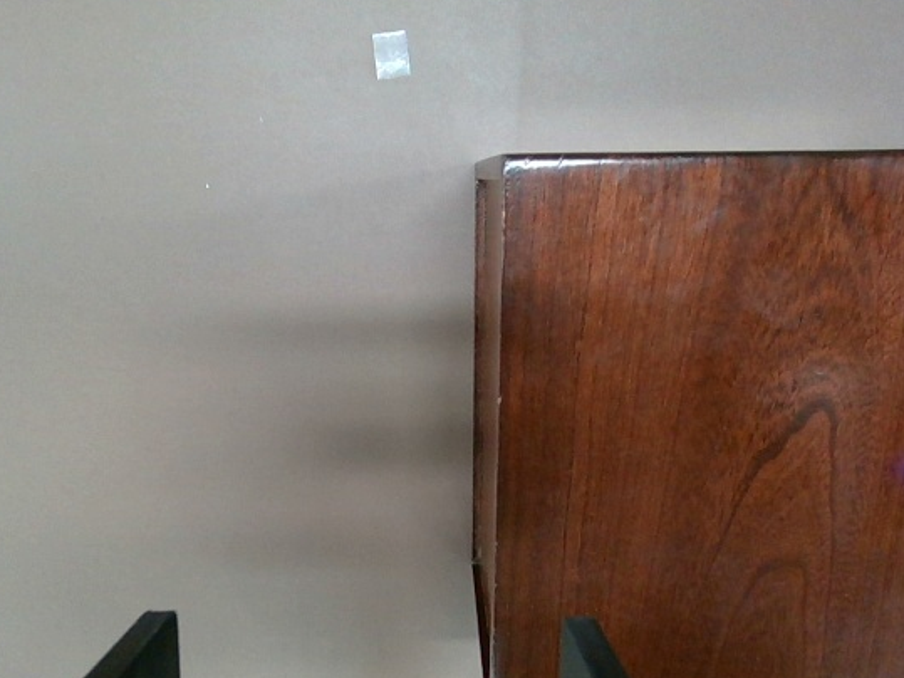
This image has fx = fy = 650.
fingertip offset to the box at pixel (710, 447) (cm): right by 15.6, up by 1.8 and forward by 15.7
